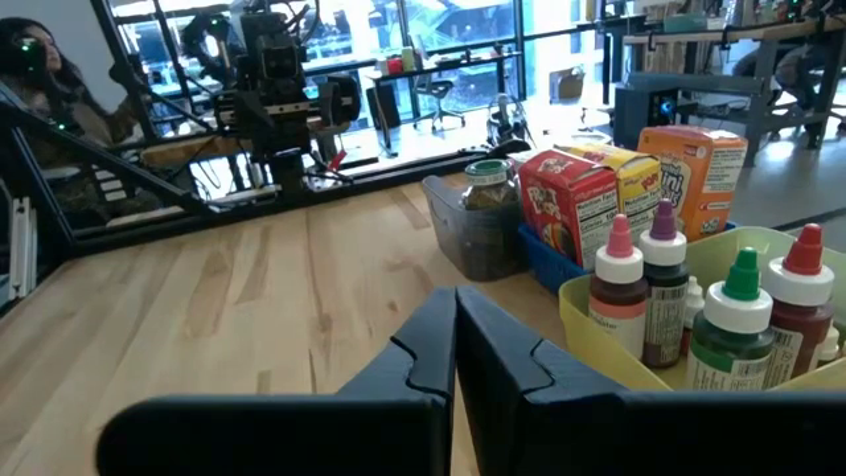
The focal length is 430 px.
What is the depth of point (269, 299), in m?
0.47
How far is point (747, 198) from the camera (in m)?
2.54
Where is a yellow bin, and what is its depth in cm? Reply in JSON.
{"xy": [711, 253], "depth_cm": 32.9}
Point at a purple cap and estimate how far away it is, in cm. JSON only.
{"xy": [662, 232], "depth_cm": 26.2}
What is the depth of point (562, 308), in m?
0.29
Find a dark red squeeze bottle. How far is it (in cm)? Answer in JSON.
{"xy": [797, 279], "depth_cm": 21.6}
